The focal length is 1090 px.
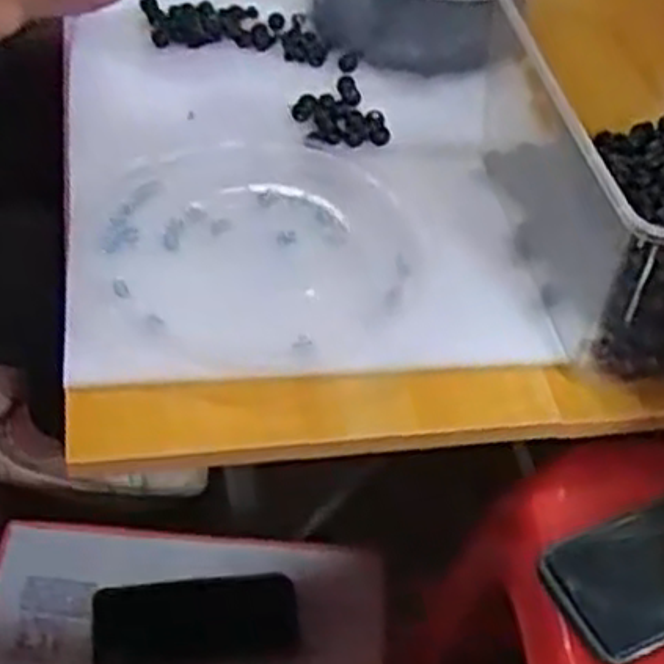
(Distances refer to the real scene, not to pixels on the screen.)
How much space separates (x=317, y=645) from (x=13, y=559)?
256mm

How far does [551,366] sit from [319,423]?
15.5 centimetres

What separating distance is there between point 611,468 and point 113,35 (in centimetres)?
52.7

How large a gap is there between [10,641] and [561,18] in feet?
2.179

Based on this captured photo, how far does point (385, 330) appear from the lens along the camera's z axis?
2.221ft

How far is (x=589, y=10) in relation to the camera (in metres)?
0.887

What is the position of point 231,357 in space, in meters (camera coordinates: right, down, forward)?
(-0.062, 0.016, 0.673)

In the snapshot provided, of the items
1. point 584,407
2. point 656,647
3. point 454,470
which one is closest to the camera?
point 656,647

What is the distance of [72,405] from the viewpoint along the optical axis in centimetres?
64.6

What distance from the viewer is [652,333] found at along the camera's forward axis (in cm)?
67.9

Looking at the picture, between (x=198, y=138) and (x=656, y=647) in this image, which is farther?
(x=198, y=138)

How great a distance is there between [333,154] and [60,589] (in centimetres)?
41.4

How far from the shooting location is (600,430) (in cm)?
67.3

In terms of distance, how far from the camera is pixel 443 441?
0.654 m

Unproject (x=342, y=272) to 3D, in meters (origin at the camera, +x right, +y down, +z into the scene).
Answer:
(0.007, -0.039, 0.721)

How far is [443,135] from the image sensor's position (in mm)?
845

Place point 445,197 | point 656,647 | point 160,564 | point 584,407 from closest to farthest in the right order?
point 656,647 → point 584,407 → point 445,197 → point 160,564

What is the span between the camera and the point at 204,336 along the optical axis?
67.8 centimetres

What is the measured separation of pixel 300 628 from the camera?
0.885 m

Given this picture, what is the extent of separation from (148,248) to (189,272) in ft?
0.114

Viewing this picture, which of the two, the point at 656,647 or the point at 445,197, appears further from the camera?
the point at 445,197

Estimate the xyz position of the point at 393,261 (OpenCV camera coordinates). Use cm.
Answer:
(4.1, -4.7, 72.8)

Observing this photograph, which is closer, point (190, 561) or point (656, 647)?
point (656, 647)
